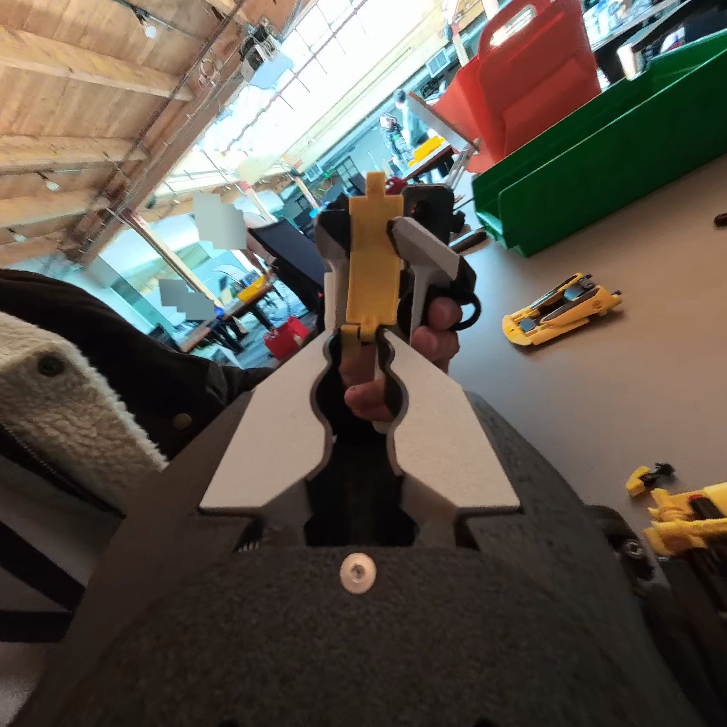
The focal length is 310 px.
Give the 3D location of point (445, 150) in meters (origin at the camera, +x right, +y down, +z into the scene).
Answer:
(0.636, -1.662, 2.375)

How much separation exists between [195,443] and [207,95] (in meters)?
5.736

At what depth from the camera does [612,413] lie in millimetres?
206

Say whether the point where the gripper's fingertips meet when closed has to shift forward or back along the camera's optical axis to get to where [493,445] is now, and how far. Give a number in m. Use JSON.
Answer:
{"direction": "back", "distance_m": 0.075}

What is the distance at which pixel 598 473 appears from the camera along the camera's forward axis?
7.24 inches

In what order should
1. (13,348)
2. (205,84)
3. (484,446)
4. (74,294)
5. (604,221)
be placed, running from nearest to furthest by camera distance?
(484,446)
(13,348)
(74,294)
(604,221)
(205,84)

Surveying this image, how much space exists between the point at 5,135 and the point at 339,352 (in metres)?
5.274

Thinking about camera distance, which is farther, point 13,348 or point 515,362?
point 515,362

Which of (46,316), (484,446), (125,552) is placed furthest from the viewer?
(46,316)

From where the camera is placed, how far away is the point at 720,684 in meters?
0.086

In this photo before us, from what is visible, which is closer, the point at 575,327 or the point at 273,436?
the point at 273,436

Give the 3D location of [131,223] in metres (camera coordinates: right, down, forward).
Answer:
(-3.756, -2.262, 4.932)

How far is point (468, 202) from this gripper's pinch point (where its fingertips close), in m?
0.918

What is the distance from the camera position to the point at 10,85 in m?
2.758

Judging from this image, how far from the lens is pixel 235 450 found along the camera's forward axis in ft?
0.249

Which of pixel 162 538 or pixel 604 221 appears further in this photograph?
pixel 604 221

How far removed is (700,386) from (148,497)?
282 millimetres

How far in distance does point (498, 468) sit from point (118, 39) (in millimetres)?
5251

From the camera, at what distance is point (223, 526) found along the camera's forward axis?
0.060 m

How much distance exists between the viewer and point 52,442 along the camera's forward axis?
0.203 m

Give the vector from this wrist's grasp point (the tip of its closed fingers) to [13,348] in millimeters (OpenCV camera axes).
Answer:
(-231, 6, 49)

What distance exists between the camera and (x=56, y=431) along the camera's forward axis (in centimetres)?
20.5

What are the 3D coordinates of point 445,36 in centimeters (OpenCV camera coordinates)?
(129.9, -520.5, 485.5)

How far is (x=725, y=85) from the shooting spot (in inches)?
12.25

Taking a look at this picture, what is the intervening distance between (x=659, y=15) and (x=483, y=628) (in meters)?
3.660

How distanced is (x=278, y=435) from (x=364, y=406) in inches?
5.21

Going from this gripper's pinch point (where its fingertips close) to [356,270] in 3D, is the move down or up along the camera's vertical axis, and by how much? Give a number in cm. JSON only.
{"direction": "up", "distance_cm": 2.8}
